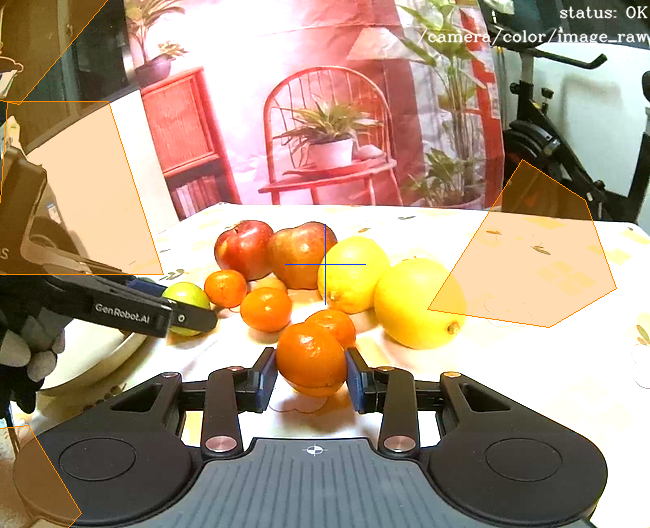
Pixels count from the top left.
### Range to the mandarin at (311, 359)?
As far as I can tell, the mandarin at (311, 359) is 5.0 in from the camera.

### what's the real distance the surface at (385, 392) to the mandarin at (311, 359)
The actual distance between the surface at (385, 392) and the mandarin at (311, 359) is close to 1.6 in.

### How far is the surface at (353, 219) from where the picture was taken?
Seen from the camera, the surface at (353, 219) lies at a depth of 16.8 in.

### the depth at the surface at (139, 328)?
The camera sees the surface at (139, 328) at a depth of 6.2 in.

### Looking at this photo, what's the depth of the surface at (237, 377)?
The range from the camera to the surface at (237, 377) is 3.9 in.

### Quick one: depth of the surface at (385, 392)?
The surface at (385, 392) appears at a camera distance of 3.7 in.

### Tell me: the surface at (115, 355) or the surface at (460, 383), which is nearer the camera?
Weighing the surface at (115, 355) against the surface at (460, 383) for camera distance, the nearer is the surface at (460, 383).

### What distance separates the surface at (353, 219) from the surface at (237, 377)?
The distance of the surface at (353, 219) from the surface at (237, 377) is about 14.2 in.

